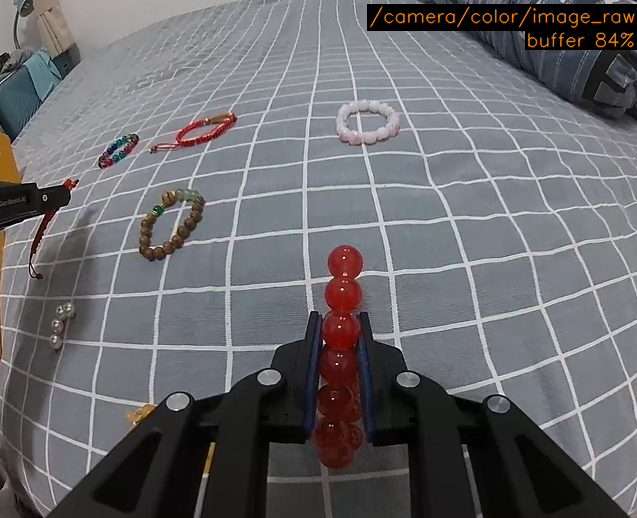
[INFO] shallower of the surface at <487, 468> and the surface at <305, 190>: the surface at <487, 468>
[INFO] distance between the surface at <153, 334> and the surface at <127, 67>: 0.888 meters
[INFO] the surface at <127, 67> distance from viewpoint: 0.603 meters
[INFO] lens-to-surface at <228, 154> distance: 0.248 meters
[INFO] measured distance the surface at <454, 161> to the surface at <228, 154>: 0.197 meters
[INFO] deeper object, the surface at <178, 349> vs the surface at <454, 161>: the surface at <454, 161>
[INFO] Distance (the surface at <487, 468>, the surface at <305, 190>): 0.197 meters
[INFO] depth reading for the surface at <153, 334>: 0.159 meters
